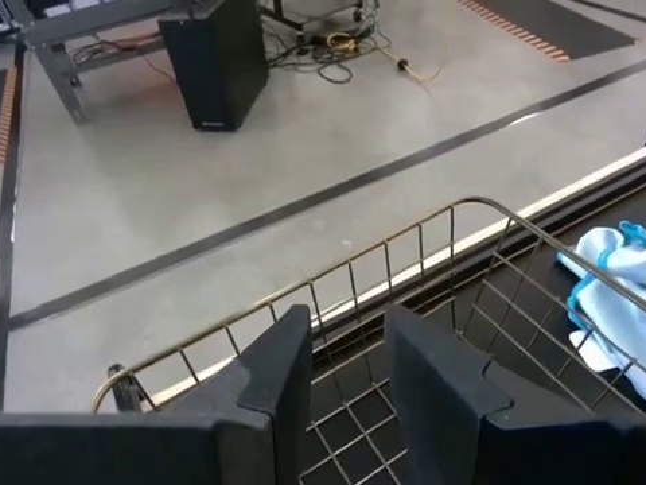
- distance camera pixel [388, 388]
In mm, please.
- That's 344 mm.
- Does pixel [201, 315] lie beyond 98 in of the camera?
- No
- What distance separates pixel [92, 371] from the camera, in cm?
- I'd estimate 131.4 cm.
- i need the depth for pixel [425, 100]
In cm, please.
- 226.6 cm from the camera.
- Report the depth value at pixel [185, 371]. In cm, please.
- It's 127.7 cm away.
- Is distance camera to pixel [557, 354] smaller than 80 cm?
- Yes
